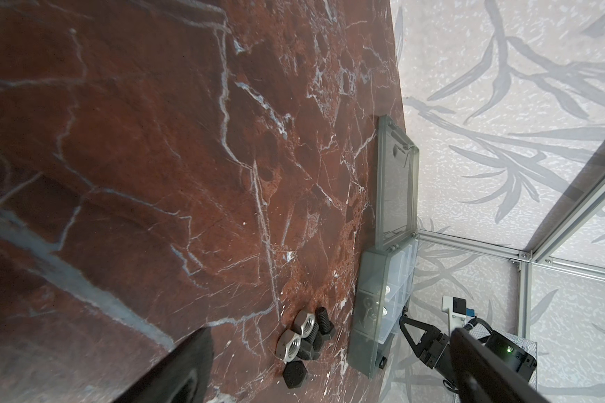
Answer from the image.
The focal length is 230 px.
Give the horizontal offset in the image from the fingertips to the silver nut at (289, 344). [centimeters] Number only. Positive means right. -4.0
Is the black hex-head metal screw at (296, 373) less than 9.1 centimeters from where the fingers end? no
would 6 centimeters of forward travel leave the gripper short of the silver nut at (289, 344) yes
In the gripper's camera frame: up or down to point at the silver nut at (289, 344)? down
